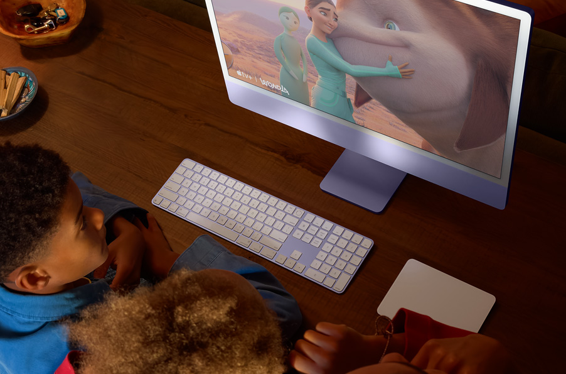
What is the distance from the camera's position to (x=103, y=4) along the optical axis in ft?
5.23

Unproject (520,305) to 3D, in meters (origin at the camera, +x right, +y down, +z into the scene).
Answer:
(0.39, 0.20, 0.98)

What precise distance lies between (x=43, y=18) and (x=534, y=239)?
1.24 meters

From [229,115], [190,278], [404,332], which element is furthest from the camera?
[229,115]

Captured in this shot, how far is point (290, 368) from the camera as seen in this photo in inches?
36.4

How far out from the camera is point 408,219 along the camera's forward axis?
111 cm

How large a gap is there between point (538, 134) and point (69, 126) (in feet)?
3.30

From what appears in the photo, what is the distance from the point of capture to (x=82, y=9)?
1.54 meters

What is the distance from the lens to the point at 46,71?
4.85 feet

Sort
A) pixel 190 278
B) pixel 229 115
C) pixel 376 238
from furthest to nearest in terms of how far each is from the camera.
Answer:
pixel 229 115, pixel 376 238, pixel 190 278

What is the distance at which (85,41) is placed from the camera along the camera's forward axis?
1.53m

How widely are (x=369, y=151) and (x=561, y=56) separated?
47 centimetres

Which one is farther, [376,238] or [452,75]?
[376,238]

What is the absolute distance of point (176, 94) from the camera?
1388 mm

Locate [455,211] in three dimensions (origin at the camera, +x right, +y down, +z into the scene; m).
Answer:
(0.32, 0.05, 1.11)

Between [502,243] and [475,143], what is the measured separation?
25 cm

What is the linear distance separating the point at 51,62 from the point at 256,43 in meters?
0.68

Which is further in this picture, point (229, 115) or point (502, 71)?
point (229, 115)

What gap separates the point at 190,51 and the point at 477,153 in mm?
797

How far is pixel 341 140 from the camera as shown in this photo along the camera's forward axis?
1.11 metres

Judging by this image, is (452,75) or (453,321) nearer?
(452,75)

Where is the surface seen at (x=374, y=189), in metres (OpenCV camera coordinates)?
(0.17, 0.00, 1.14)

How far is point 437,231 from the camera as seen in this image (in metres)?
1.09
